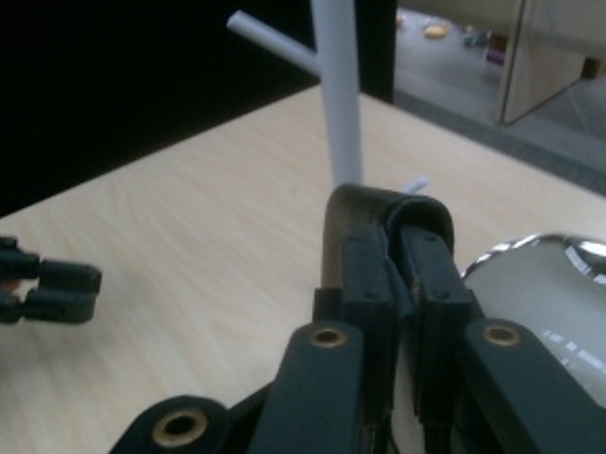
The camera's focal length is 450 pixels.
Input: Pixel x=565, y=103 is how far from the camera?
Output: 176.2 cm
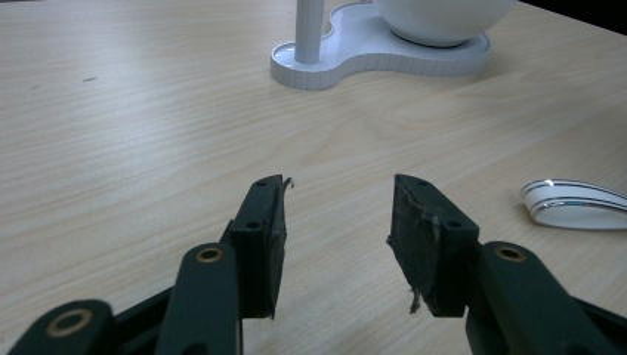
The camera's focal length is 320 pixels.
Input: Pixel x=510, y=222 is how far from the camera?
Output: 16.8 cm
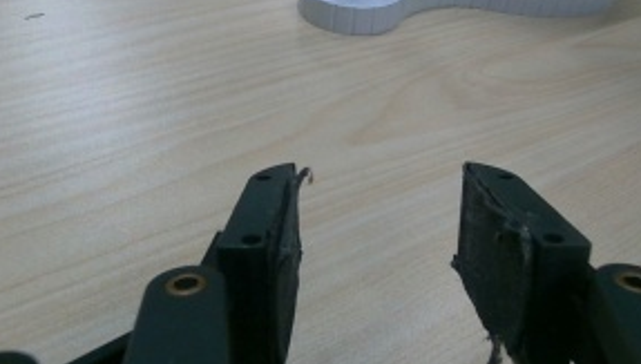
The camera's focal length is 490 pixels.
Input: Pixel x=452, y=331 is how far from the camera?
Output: 13.5 cm
